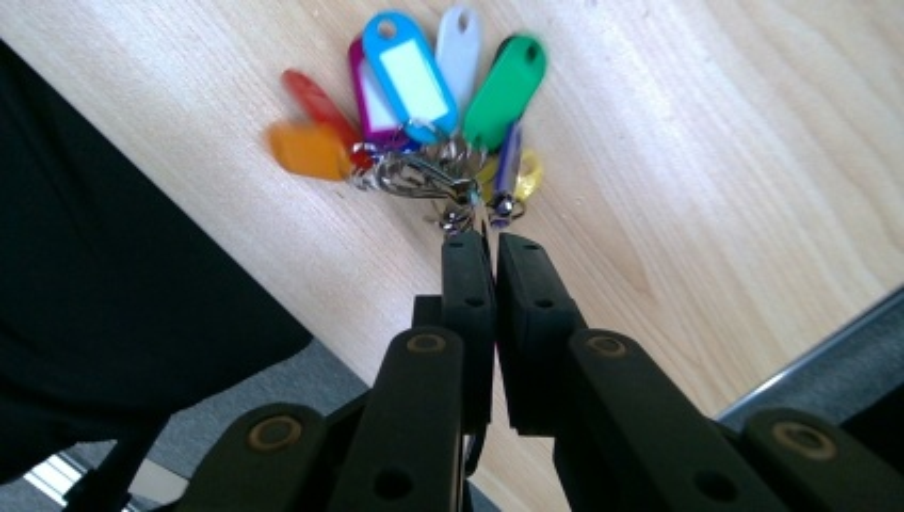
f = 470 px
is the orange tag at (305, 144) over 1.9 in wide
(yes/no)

no

